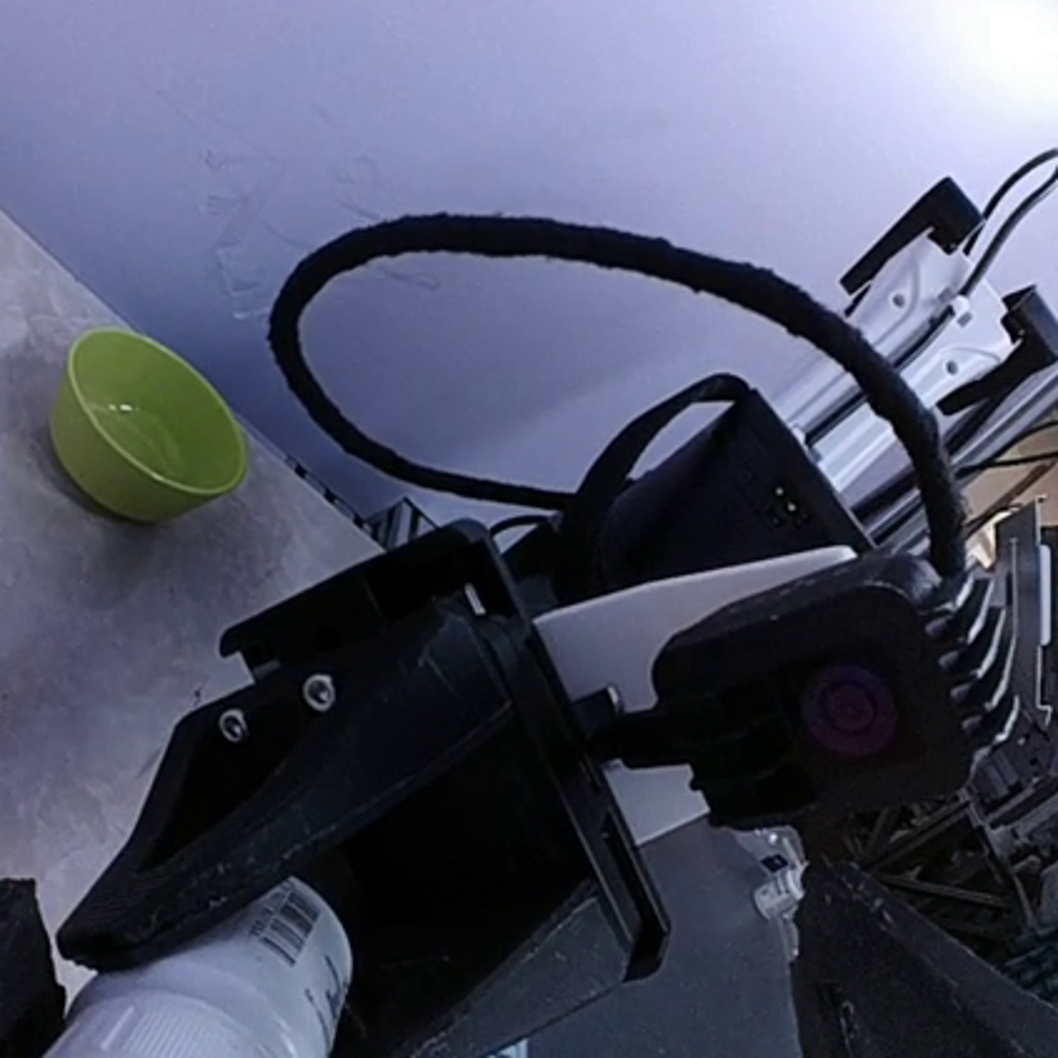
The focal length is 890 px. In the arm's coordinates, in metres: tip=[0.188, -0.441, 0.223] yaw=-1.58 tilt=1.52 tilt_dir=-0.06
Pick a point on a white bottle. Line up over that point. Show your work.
White bottle: pixel (228, 1016)
Where the gripper would land: (323, 983)
Offset right in the picture ≈ -0.016 m
Offset up in the picture ≈ -0.012 m
Picture right, in the arm's axes = (cos(yaw), sin(yaw)) = (cos(-1.58), sin(-1.58)) = (-0.009, -1.000)
Picture up, in the arm's axes = (-sin(yaw), cos(yaw)) = (1.000, -0.009)
Move = offset right · picture right + offset up · picture up = -0.016 · (-0.009, -1.000) + (-0.012) · (1.000, -0.009) = (-0.012, 0.016) m
New position = tip + move = (0.188, -0.441) + (-0.012, 0.016) = (0.176, -0.425) m
Distance to move = √((-0.012)² + 0.016²) = 0.02000 m
Lined up already (within 0.02 m)? 0.02000 ≥ 0.02, so no
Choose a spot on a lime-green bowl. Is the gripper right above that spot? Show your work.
Lime-green bowl: pixel (136, 398)
Where the gripper would land: (323, 983)
Offset right in the picture ≈ -0.041 m
Offset up in the picture ≈ 0.385 m
Picture right, in the arm's axes = (cos(yaw), sin(yaw)) = (cos(-1.58), sin(-1.58)) = (-0.009, -1.000)
Picture up, in the arm's axes = (-sin(yaw), cos(yaw)) = (1.000, -0.009)
Move = offset right · picture right + offset up · picture up = -0.041 · (-0.009, -1.000) + 0.385 · (1.000, -0.009) = (0.385, 0.038) m
New position = tip + move = (0.188, -0.441) + (0.385, 0.038) = (0.573, -0.403) m
Distance to move = √(0.385² + 0.038²) = 0.387 m
Lined up (within 0.02 m)? 0.387 ≥ 0.02, so no
